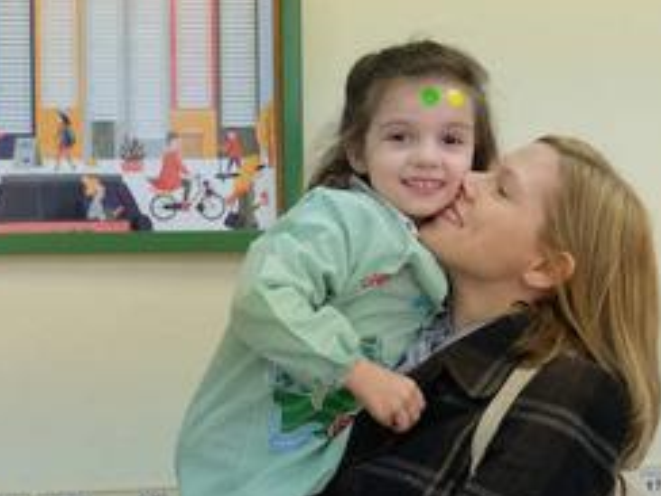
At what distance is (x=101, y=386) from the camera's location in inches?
73.7

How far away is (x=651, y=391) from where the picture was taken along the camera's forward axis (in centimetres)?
124

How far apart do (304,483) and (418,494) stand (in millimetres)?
162

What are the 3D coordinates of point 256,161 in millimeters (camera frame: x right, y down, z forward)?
(-122, -139, 1888)

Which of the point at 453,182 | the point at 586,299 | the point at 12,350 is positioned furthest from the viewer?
the point at 12,350

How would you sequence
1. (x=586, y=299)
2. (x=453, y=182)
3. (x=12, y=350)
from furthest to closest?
(x=12, y=350), (x=453, y=182), (x=586, y=299)

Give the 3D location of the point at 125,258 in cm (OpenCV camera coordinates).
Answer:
(-34, 2, 188)

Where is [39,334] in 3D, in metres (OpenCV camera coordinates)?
(-0.47, 0.14, 1.85)

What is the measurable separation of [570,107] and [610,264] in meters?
0.87

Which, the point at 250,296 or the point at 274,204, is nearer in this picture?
the point at 250,296

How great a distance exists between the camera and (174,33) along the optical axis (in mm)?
1887

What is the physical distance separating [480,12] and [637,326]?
0.92m

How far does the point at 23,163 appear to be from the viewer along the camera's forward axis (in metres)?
1.83

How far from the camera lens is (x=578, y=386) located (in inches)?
45.5

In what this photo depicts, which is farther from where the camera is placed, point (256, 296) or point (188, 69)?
point (188, 69)

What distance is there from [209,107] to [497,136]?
18.0 inches

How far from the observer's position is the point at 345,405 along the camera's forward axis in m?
1.30

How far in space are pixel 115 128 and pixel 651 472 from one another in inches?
43.1

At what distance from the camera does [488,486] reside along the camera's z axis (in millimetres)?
1105

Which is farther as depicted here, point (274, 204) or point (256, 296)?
point (274, 204)

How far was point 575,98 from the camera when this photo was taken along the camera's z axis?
206 cm

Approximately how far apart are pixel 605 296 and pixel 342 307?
301 mm

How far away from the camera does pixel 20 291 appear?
1.85m
